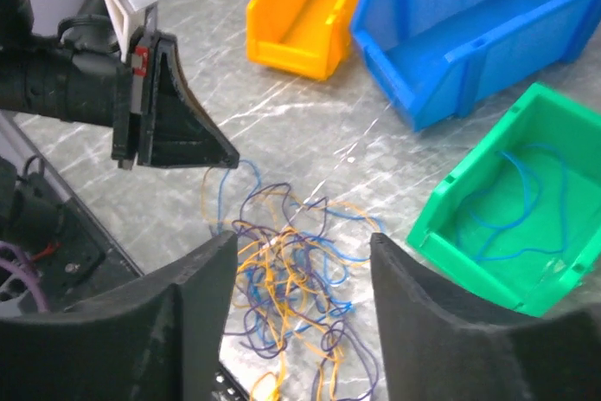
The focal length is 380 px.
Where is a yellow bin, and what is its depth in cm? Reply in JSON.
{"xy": [297, 15], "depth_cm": 54.5}
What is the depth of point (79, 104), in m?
0.267
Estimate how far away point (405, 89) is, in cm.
39.1
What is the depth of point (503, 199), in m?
0.376
